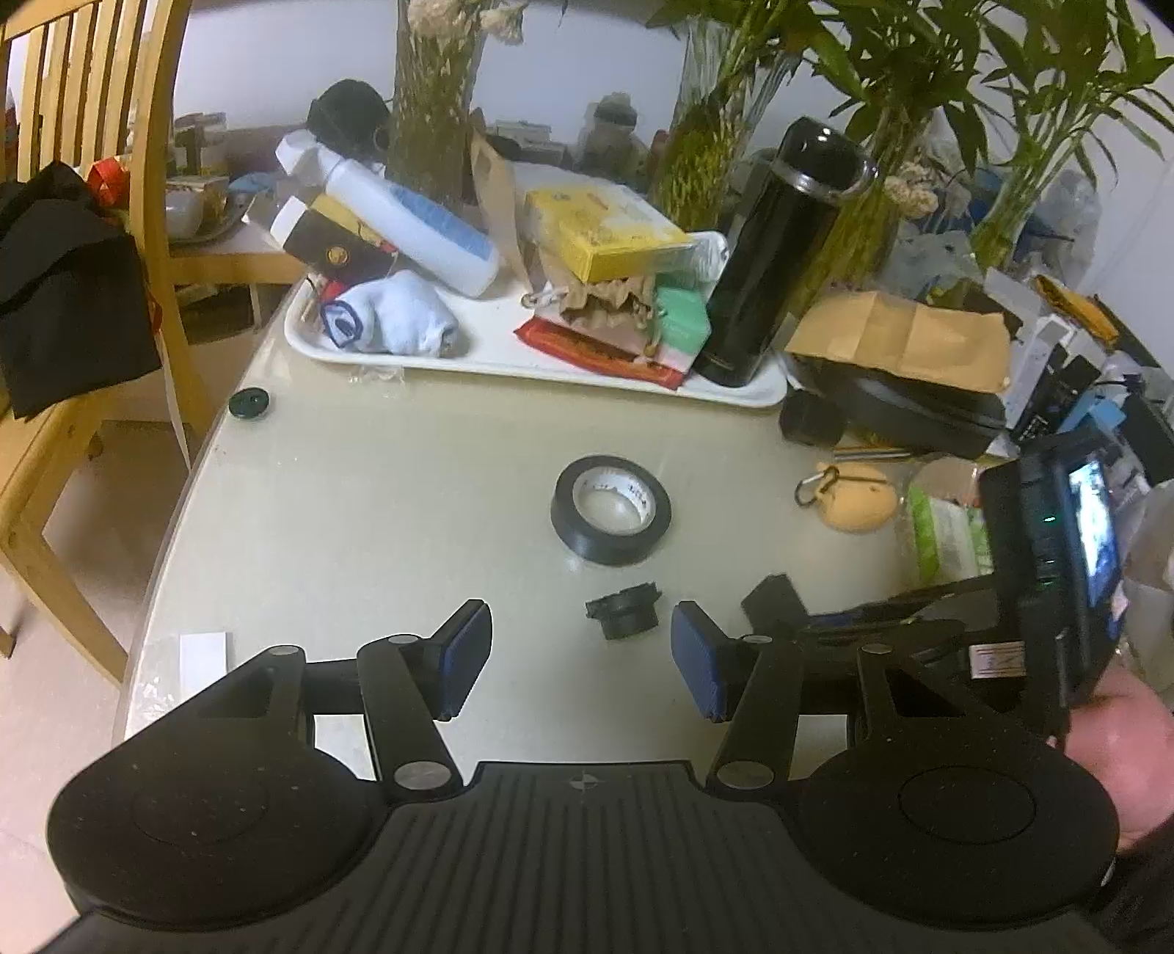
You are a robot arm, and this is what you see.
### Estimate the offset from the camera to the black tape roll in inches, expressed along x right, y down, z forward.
(0.4, -0.4, 13.4)

